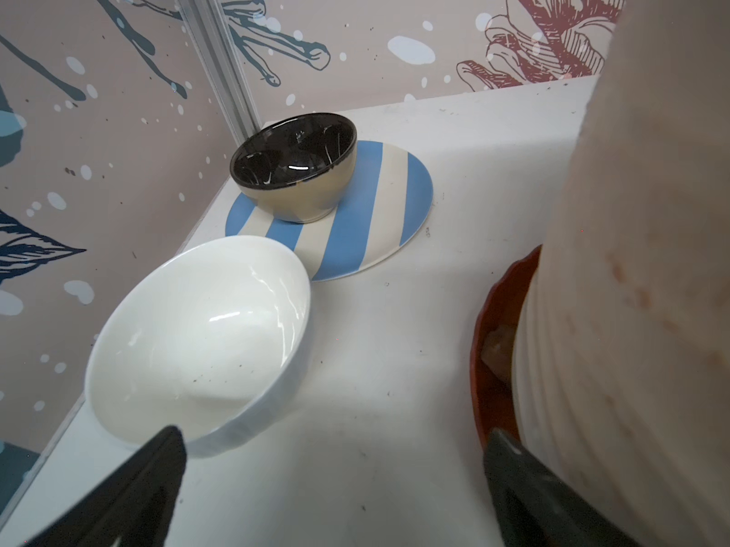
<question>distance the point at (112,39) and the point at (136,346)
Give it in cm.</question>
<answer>31.7 centimeters</answer>
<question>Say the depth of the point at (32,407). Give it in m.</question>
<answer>0.224 meters</answer>
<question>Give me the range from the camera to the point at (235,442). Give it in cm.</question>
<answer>12.8 centimeters</answer>
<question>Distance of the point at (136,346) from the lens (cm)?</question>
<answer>16.2 centimeters</answer>
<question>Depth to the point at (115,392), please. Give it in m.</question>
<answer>0.141 meters</answer>
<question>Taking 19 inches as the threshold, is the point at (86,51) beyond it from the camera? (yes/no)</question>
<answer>no</answer>
